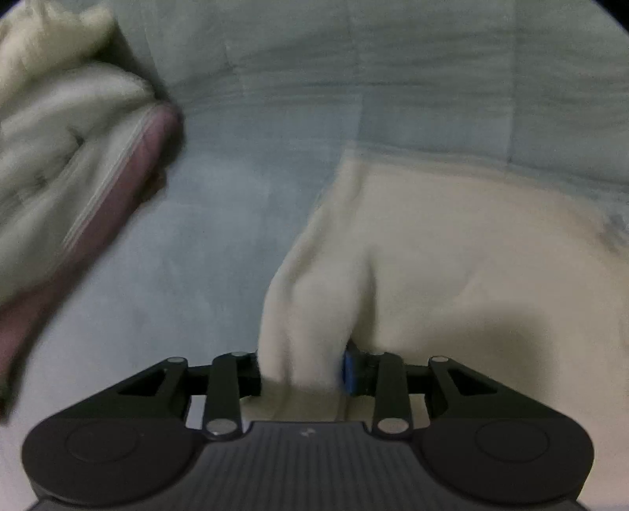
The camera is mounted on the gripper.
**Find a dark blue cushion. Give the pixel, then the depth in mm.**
Dark blue cushion not visible.

**At which pixel can you see a cream fleece garment, and how far away, in mm?**
432,251, 172 millimetres

**Give the pixel coordinates of the grey bed.**
204,243

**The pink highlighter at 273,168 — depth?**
Not in the image.

